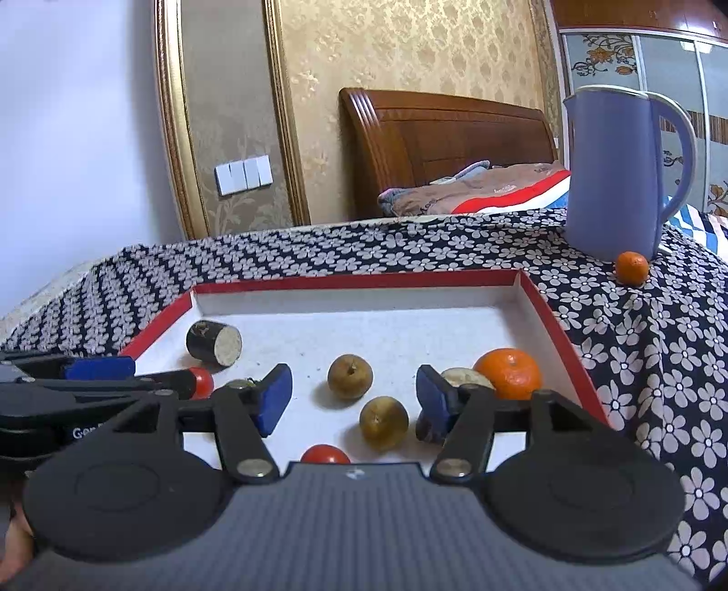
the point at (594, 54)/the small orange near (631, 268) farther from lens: point at (594, 54)
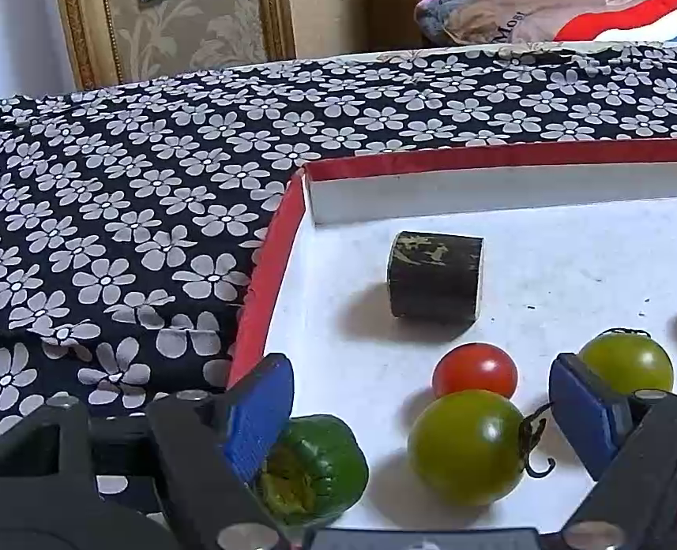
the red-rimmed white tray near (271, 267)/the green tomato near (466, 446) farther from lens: red-rimmed white tray
